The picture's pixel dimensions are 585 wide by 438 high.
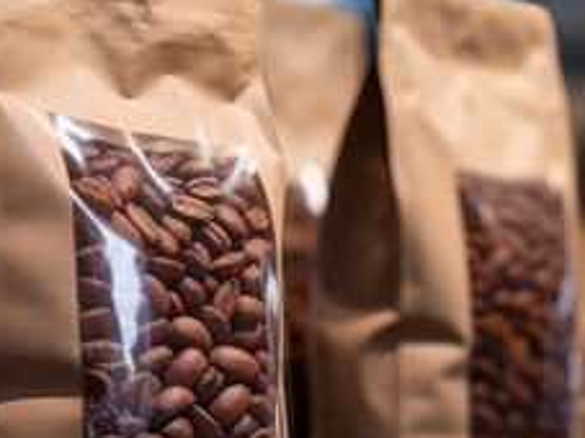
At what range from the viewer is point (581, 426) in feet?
3.98

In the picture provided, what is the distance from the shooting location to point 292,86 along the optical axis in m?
1.23

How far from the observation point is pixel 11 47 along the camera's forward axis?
82cm

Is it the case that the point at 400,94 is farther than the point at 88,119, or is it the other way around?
the point at 400,94

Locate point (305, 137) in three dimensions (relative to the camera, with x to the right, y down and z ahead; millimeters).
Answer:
(8, -47, 1238)

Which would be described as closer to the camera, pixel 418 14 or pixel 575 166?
pixel 418 14

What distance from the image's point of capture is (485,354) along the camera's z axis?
1.12 m

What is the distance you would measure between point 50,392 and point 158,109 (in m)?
0.14

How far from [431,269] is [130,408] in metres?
0.29

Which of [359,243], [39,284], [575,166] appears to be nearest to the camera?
[39,284]

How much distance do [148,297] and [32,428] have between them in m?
0.07

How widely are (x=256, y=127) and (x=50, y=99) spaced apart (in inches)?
4.9

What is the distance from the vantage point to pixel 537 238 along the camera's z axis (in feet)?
3.84

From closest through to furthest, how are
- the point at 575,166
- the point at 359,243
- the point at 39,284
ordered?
the point at 39,284
the point at 359,243
the point at 575,166

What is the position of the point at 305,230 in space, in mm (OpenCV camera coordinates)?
(7, 6, 1167)

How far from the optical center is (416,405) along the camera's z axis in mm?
1067

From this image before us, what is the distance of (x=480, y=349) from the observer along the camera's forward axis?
3.67 ft

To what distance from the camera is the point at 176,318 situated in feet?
2.76

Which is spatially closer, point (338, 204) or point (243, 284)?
point (243, 284)

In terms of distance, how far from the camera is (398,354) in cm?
106

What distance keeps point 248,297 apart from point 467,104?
314 millimetres

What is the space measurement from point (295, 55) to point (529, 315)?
0.69 feet

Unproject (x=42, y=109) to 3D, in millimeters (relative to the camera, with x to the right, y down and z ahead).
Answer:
(-96, -42, 818)
